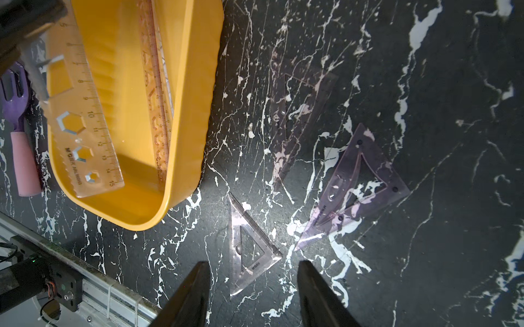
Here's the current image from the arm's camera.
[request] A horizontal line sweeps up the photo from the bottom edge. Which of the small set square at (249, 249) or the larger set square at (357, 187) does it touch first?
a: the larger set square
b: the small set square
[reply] b
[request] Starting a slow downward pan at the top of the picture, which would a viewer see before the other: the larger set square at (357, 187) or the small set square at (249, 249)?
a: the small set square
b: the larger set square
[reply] b
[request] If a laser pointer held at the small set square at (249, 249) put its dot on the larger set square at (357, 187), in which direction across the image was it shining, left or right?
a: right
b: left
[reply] a
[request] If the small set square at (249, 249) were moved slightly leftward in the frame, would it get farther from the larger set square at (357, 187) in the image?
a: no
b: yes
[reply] b
